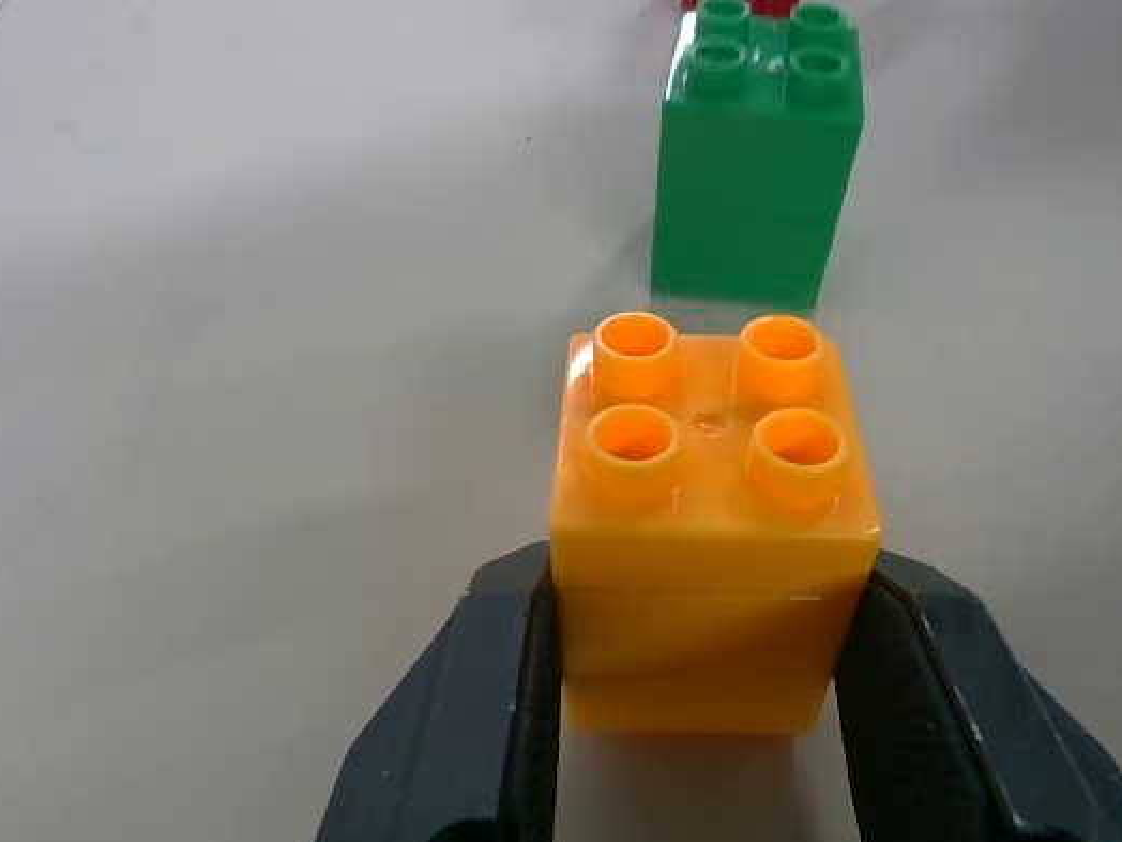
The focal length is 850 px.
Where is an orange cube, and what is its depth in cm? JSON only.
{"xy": [714, 513], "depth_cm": 8.2}
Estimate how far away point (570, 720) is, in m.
0.098
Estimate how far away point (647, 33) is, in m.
0.229
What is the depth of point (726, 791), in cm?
9.4
